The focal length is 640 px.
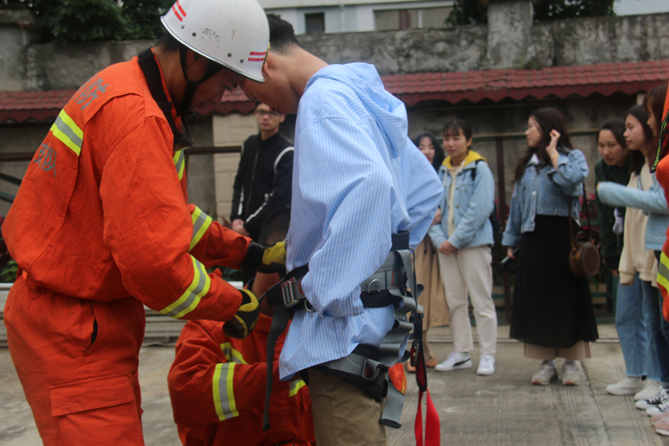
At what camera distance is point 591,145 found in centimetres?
783

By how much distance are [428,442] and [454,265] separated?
3118mm

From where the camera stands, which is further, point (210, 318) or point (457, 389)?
point (457, 389)

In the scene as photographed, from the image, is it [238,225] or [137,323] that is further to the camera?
[238,225]

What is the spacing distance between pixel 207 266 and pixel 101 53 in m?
8.04

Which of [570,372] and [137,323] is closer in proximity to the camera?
[137,323]

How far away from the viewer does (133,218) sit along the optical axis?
1619 millimetres

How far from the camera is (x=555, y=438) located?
3.52 meters

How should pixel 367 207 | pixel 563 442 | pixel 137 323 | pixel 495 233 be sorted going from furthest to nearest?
pixel 495 233, pixel 563 442, pixel 137 323, pixel 367 207

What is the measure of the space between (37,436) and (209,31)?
118 inches

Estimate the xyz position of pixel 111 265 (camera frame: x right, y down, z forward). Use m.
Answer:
(-0.61, 0.12, 1.75)

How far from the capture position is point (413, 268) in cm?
197

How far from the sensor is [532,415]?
3.91m

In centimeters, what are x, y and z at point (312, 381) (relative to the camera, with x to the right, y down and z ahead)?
(-6, 45, 182)

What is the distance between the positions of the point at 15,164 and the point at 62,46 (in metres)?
2.00

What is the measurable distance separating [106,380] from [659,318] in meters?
3.30

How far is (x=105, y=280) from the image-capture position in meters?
1.76

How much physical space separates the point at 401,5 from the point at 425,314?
46.7 feet

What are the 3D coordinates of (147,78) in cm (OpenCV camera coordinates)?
(-57, -44, 195)

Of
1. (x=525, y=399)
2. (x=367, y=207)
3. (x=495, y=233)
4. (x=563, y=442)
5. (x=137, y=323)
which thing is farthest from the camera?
(x=495, y=233)

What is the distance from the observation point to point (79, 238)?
1760 millimetres

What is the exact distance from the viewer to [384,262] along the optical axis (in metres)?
1.79

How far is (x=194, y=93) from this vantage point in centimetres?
208
